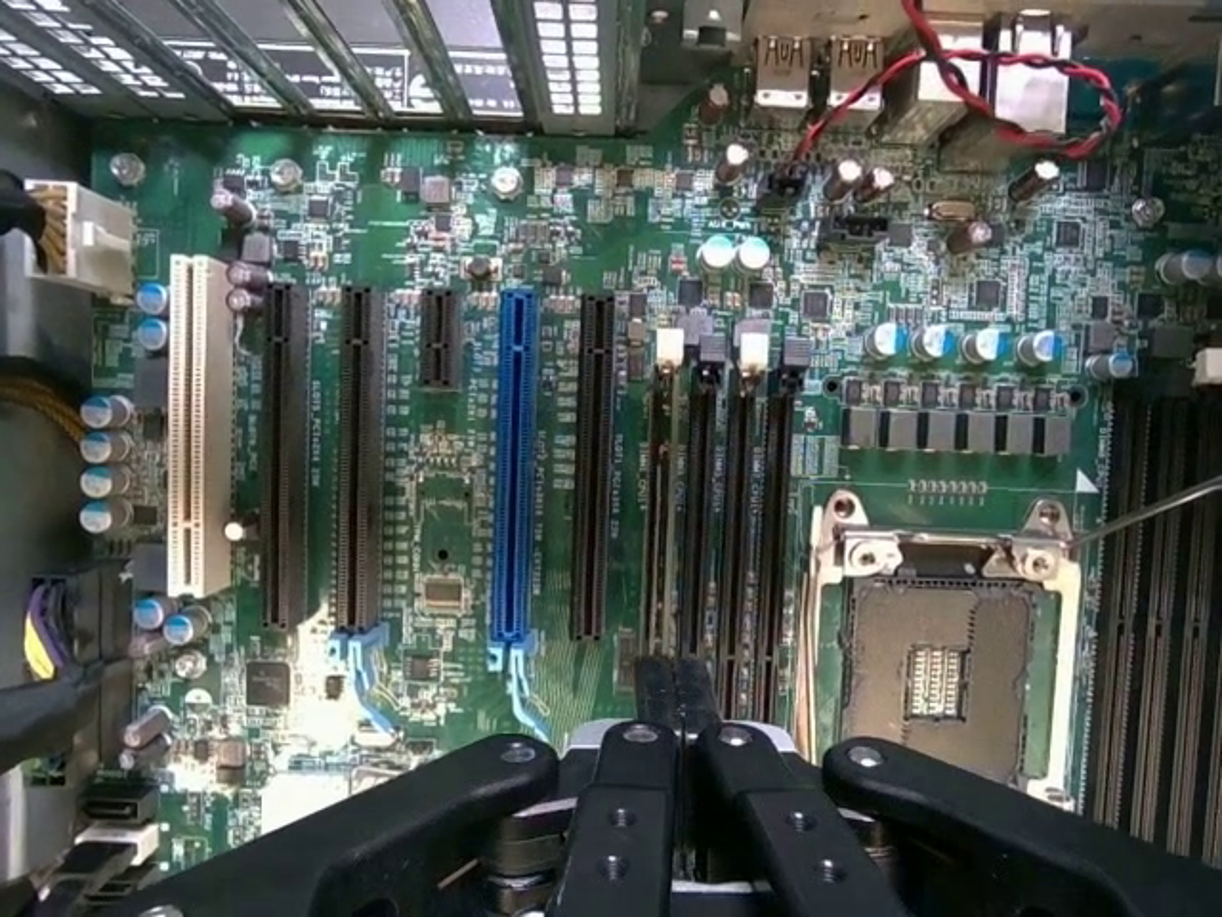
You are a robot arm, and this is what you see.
In this photo, which edge of the processor socket at (940, 660) faces toward the white socket at (186, 426): left or right? Answer: left
Which has less clearance from the photo's bottom edge, the processor socket at (940, 660) or the white socket at (186, 426)? Answer: the processor socket
Tapping the processor socket at (940, 660) on its left edge sends it which way, toward the centre or away from the centre of the image? Answer: away from the centre
